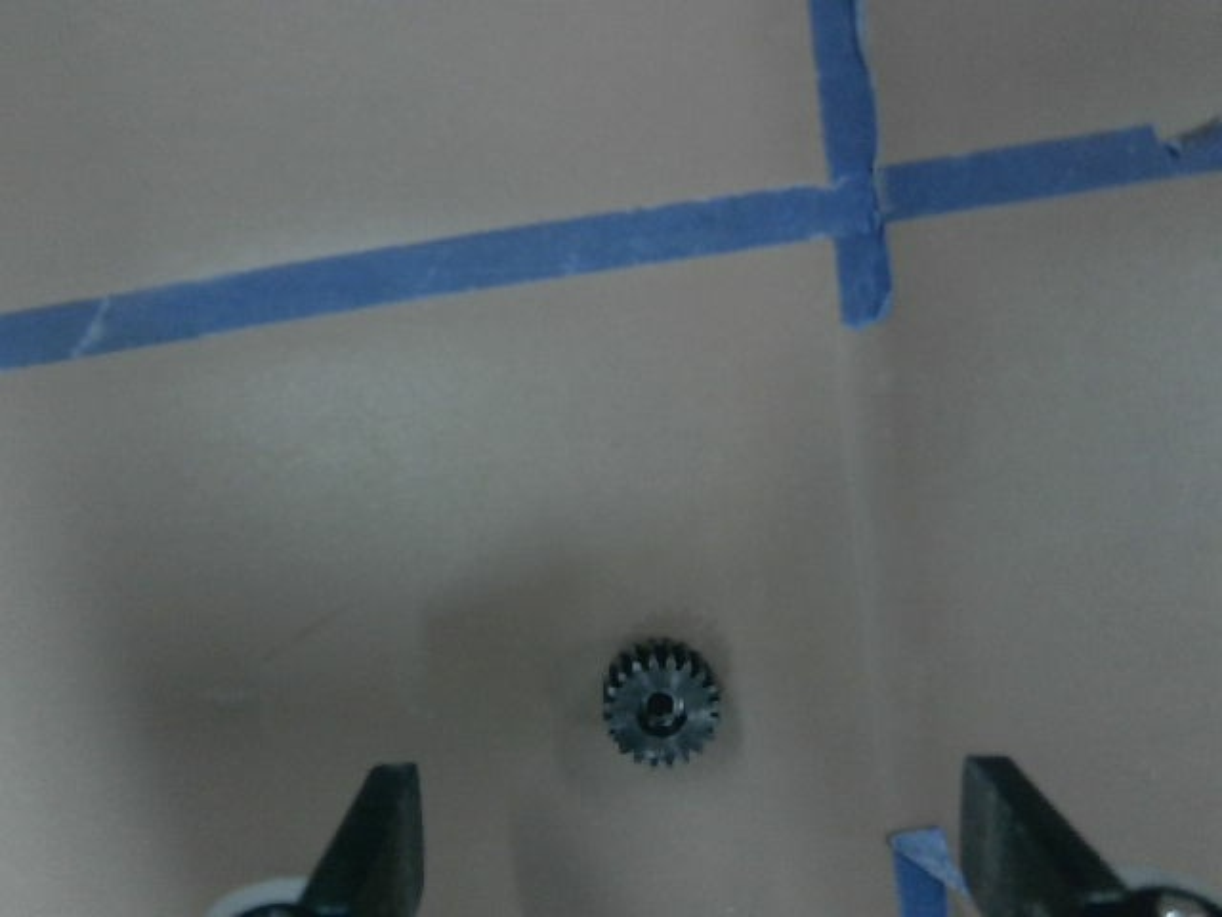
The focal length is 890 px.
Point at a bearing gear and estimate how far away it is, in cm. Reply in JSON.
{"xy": [659, 688], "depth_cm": 16.6}
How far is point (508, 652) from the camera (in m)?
0.172
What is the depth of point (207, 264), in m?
0.160
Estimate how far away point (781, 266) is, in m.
0.162
